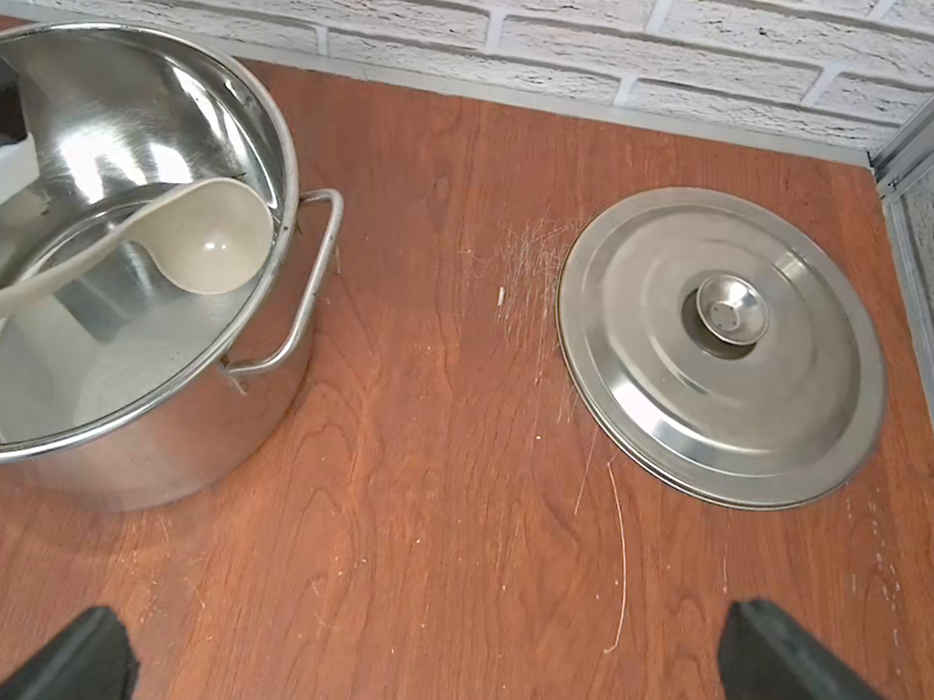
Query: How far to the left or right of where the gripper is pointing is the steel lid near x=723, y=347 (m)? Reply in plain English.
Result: About 0.225 meters right, I think.
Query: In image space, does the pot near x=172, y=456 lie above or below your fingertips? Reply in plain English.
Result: In the photo, the pot near x=172, y=456 is above the fingertips.
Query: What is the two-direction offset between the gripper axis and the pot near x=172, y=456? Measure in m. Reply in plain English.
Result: The gripper should go 0.144 meters left and 0.138 meters down.
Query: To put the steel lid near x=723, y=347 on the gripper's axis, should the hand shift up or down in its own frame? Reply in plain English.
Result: Go down.
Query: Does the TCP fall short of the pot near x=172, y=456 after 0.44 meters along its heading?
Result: no
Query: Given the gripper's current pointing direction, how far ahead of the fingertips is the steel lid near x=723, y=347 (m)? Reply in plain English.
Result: About 0.353 meters, forward only.
